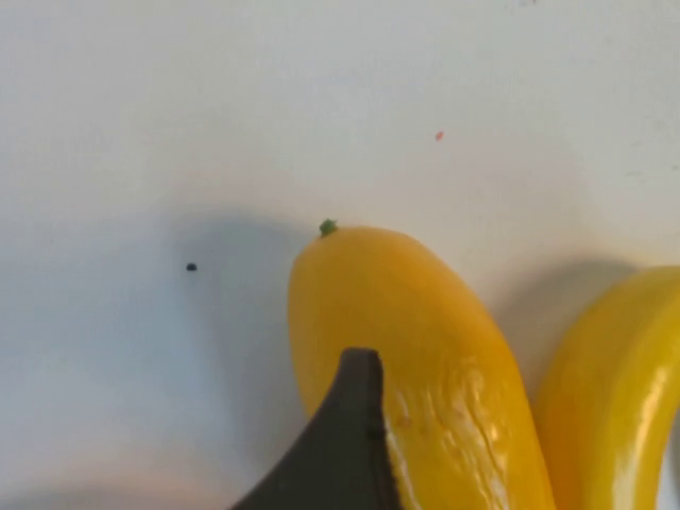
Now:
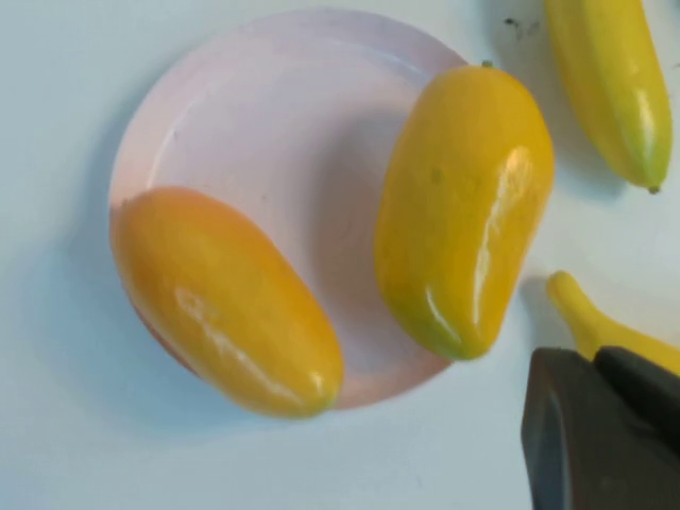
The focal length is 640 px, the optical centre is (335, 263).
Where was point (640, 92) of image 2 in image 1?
out of view
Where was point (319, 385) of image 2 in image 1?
out of view
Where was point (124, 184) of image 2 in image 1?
out of view
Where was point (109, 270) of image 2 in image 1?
out of view
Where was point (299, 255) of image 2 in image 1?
out of view
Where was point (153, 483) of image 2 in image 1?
out of view
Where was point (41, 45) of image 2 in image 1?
out of view
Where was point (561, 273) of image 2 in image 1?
out of view
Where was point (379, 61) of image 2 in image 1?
out of view
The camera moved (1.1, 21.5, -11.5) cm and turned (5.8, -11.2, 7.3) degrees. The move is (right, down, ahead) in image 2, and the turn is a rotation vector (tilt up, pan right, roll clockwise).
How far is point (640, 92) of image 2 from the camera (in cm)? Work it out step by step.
Same point in image 1: out of view, so can't triangulate
Estimated depth ~ 26.9 cm
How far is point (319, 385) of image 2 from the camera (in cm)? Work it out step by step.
Same point in image 1: out of view, so can't triangulate
Estimated depth ~ 24.1 cm
